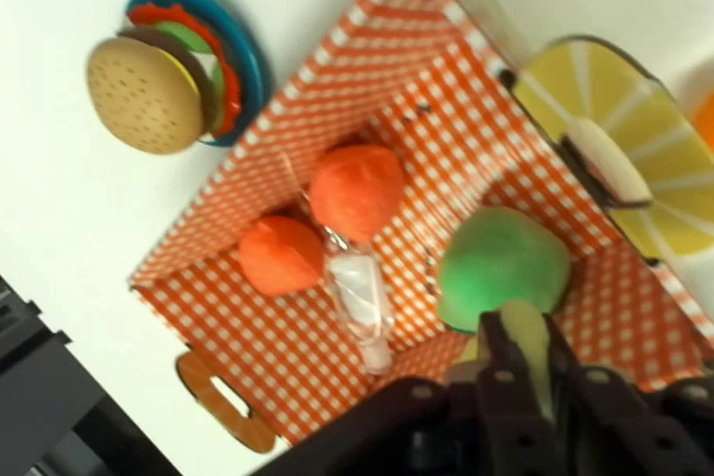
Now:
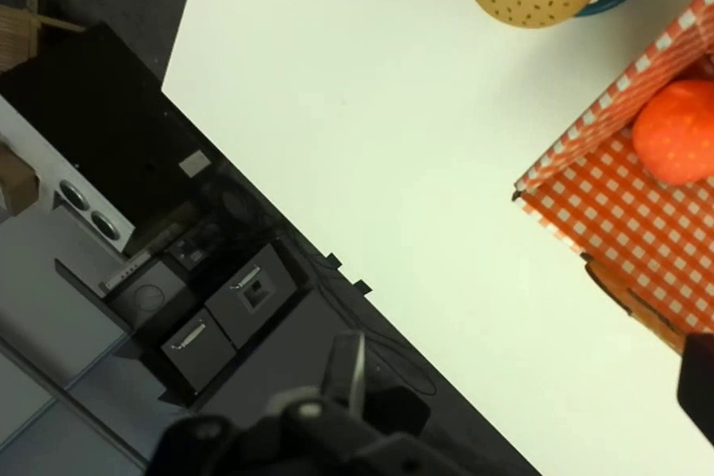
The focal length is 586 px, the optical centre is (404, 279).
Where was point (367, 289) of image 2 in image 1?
[67, 340]
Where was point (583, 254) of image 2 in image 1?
[187, 343]
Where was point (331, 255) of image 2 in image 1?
[31, 303]
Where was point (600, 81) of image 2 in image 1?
hidden
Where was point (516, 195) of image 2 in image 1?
[132, 287]
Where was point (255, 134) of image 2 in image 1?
out of view
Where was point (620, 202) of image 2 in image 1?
[228, 302]
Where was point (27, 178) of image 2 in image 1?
out of view
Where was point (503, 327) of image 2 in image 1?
hidden
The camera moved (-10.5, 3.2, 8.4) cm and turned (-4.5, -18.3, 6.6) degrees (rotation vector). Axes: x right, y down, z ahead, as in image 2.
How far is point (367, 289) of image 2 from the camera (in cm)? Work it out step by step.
Same point in image 1: (67, 340)
Lens distortion: small
With the camera's turn undone = (67, 340) rotated by (4.5, 18.3, -6.6) degrees = (290, 313)
Parallax in x = 290 - 367 = -77 px
Pixels from centre = 290 - 404 = -114 px
Depth = (focal length × move right - pixels from centre × move ahead) / parallax = (586 × (-10.5) - (-114) × 8.4) / (-77) = (-6153 - (-957.6)) / (-77) = -5195.4 / (-77) = 67.5 cm
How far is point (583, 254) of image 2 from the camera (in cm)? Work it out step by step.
Same point in image 1: (187, 343)
Lens distortion: small
With the camera's turn undone = (187, 343) rotated by (4.5, 18.3, -6.6) degrees = (389, 306)
Parallax in x = 389 - 583 = -194 px
Pixels from centre = 389 - 404 = -15 px
Depth = (focal length × move right - pixels from centre × move ahead) / parallax = (586 × (-10.5) - (-15) × 8.4) / (-194) = (-6153 - (-126)) / (-194) = -6027 / (-194) = 31.1 cm
